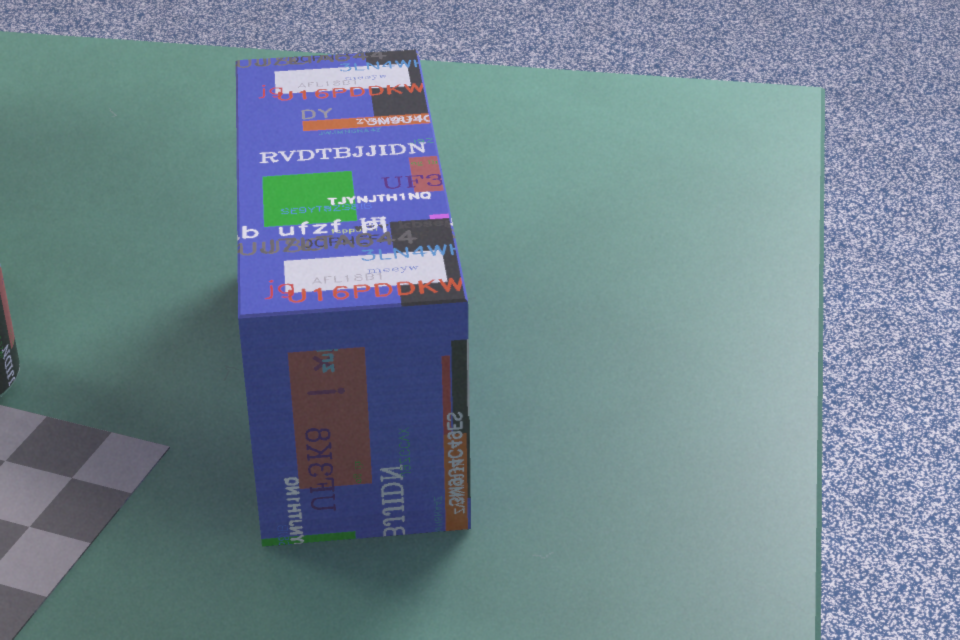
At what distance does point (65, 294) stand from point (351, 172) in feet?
0.540

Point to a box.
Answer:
(349, 301)

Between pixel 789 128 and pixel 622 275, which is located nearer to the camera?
pixel 622 275

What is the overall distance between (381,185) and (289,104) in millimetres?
67

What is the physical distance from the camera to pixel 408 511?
567mm

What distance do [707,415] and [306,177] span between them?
16.6cm

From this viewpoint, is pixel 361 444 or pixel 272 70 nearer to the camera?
pixel 361 444

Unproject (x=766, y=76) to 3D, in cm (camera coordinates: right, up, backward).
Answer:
(36.9, 31.3, -225.9)

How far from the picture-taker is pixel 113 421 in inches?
24.57

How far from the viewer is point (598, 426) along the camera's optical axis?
0.620 metres

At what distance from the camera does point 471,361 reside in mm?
652

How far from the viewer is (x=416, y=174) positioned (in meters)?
0.583

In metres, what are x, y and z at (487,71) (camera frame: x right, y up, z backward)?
(0.004, 0.120, -0.845)

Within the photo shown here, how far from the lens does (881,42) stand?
2337mm

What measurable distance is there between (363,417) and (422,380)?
0.074 feet

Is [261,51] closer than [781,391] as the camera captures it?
No

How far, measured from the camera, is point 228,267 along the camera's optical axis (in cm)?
70.5

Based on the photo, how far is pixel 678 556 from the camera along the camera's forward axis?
56.5cm
